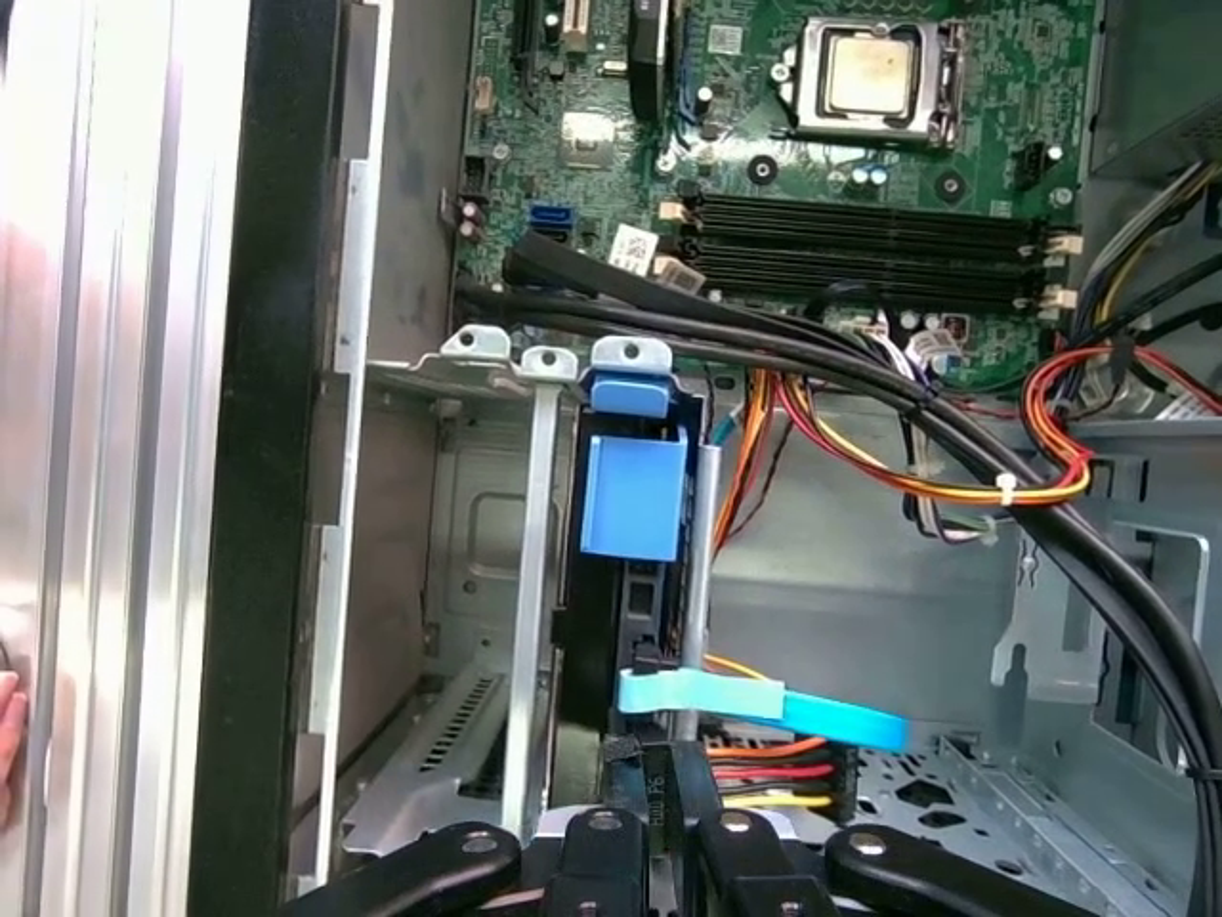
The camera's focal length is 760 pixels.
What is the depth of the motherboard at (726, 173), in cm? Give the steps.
Real span ≈ 24.4 cm
Edges: (466, 156), (1075, 198)
Apparent span = √((1075 − 466)² + (198 − 156)²) = 610 px
Depth = focal length × real span ÷ apparent span = 760 × 24.4 ÷ 610 = 30.4 cm
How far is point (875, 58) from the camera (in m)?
0.295
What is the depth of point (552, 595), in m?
0.172
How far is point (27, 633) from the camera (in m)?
0.336
